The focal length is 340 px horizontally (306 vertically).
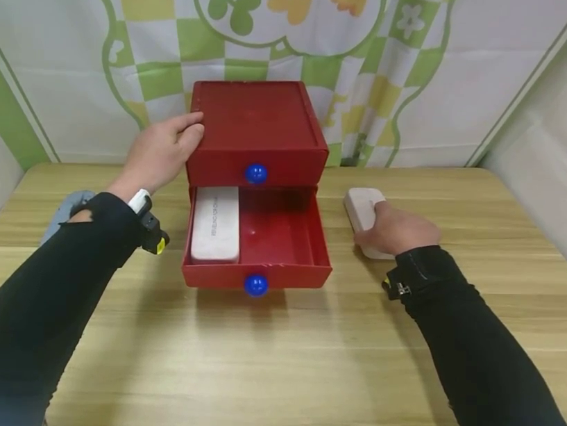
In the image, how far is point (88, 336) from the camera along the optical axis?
448 millimetres

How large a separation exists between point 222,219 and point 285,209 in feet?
0.42

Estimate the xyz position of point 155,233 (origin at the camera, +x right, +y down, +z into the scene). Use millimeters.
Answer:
(-146, 27, 373)

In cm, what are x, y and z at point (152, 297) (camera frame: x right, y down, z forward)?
(-19.7, 14.3, 50.0)

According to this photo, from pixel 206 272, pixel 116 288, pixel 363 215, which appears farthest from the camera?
pixel 363 215

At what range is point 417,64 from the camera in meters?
0.59

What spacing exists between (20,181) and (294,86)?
22.77 inches

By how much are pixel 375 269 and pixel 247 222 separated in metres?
0.23

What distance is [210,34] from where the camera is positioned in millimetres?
496

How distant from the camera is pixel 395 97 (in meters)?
0.63

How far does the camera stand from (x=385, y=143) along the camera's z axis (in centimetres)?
72.6

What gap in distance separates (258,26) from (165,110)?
220mm

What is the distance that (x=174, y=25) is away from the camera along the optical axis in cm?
47.2

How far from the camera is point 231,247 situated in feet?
1.50

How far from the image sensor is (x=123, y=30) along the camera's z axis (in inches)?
17.78

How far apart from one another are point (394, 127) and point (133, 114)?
491mm

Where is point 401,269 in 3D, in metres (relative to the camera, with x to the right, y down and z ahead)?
(0.147, 0.078, 0.466)

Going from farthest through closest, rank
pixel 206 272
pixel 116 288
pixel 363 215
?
pixel 363 215, pixel 116 288, pixel 206 272

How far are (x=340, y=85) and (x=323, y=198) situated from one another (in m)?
0.23

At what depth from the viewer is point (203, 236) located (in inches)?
18.26

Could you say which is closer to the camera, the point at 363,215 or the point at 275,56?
the point at 275,56

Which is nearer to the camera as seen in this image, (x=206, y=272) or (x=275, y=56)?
(x=206, y=272)
